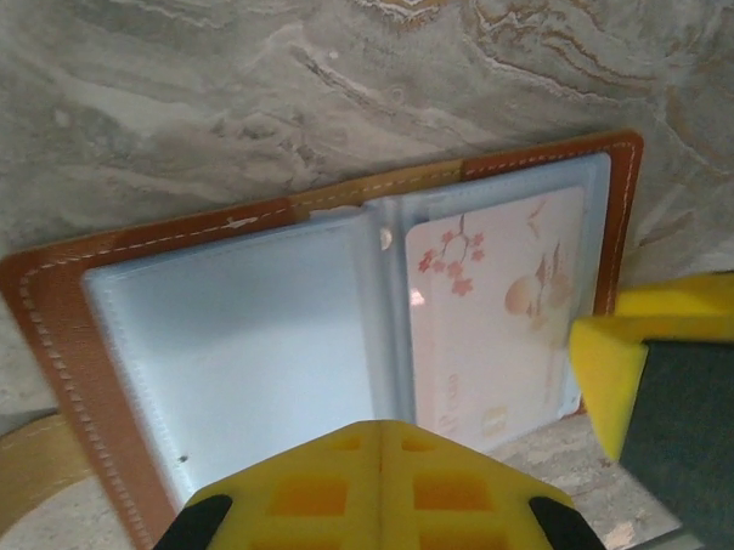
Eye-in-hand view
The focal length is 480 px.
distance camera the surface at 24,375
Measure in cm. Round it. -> 10 cm.
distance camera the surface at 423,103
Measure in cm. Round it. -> 11 cm.
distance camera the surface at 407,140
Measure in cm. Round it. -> 11 cm.
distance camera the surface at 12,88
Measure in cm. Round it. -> 8 cm.
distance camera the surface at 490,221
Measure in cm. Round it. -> 13 cm.
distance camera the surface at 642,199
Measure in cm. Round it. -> 15 cm.
